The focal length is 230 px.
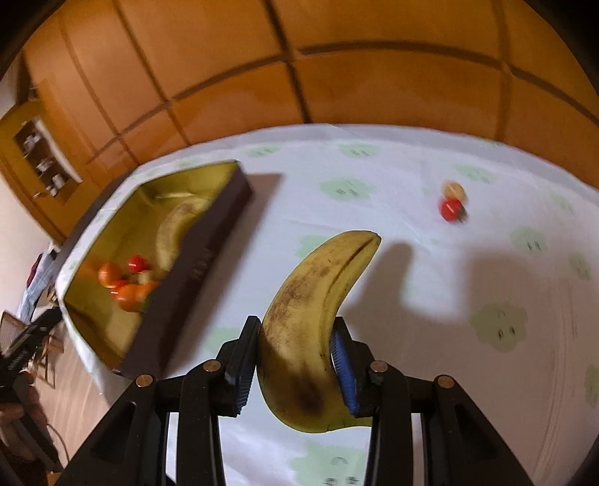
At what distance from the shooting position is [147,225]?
35.3cm

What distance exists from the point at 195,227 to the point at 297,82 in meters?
0.353

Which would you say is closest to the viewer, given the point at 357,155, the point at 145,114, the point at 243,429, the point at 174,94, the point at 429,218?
the point at 243,429

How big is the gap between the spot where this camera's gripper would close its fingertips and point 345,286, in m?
0.036

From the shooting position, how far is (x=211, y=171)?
0.295m

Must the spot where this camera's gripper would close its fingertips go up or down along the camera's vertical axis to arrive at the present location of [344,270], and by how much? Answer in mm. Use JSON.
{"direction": "up", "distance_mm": 32}

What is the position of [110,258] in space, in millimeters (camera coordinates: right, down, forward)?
(-350, -4, 335)

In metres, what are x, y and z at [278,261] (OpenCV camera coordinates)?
(-0.016, 0.000, 0.230)

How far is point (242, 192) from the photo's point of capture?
0.278 metres

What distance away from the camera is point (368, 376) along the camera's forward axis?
7.4 cm

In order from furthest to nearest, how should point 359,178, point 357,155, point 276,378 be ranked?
1. point 357,155
2. point 359,178
3. point 276,378

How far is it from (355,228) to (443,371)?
160 millimetres

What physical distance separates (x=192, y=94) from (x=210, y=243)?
462mm

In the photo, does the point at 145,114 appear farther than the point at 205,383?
Yes

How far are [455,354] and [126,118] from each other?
3.247 feet

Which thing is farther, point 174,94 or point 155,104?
point 155,104

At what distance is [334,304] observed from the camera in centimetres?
11.1

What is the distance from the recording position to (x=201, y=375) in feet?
0.233

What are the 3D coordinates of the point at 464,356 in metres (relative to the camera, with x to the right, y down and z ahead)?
(0.131, 0.074, 0.131)

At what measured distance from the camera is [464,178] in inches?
9.04

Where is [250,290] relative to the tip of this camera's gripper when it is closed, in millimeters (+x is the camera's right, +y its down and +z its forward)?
(-44, -8, 88)

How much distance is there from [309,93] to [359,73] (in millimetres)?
109

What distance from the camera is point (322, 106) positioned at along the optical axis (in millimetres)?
374

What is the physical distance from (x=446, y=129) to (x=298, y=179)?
29.8cm

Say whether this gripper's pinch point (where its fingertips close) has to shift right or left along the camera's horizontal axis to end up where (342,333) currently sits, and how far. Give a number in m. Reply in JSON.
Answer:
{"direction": "right", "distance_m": 0.021}

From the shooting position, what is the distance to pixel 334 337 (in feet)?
0.339
